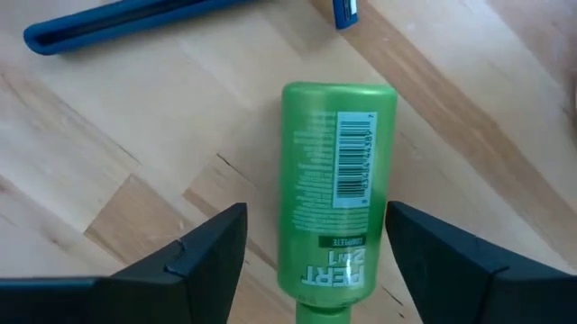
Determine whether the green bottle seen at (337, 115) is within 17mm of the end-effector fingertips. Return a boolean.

False

